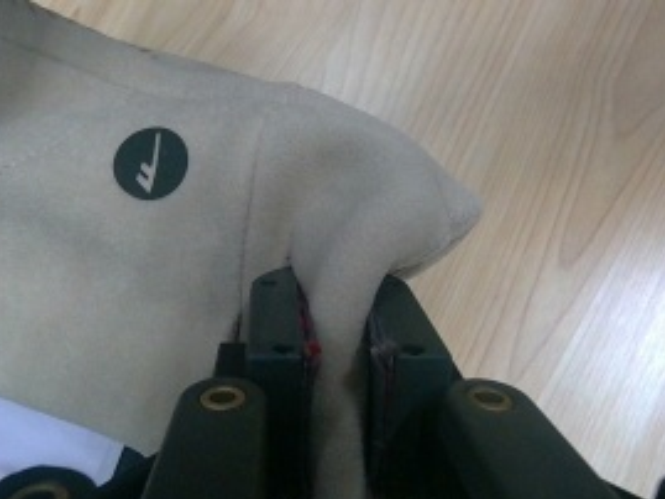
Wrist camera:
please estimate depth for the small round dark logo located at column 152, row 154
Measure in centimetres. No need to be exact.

About 12 cm.

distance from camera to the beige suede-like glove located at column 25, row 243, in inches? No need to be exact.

About 5 in.

